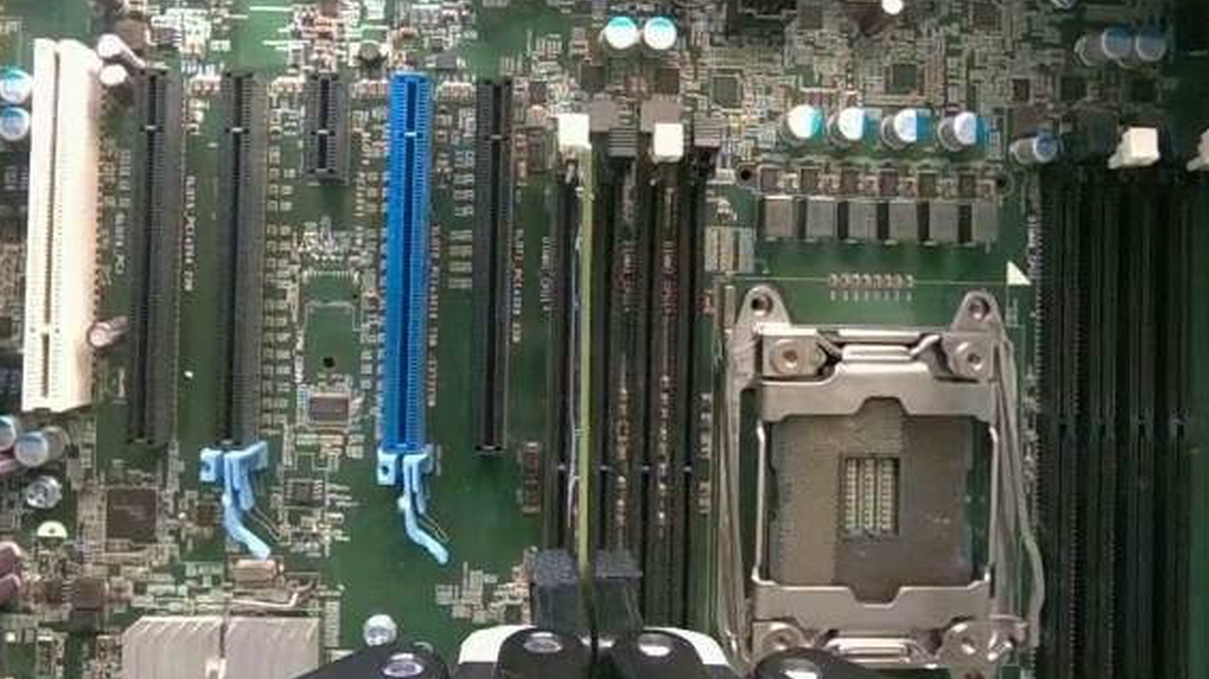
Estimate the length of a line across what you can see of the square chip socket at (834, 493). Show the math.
Physical size ≈ 7.8 cm
Opposite edges: (718, 493), (1024, 493)
Size in pixels = 1024 - 718 = 306 px
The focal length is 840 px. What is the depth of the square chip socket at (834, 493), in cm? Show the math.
Distance from the camera = focal length × physical size / size in pixels = 840 × 7.8 / 306 = 21.4 cm
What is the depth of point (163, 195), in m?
0.20
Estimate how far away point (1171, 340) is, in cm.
21.5
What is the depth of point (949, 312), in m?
0.21
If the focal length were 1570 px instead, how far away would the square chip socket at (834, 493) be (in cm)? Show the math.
Distance from the camera = focal length × physical size / size in pixels = 1570 × 7.8 / 306 = 40.0 cm
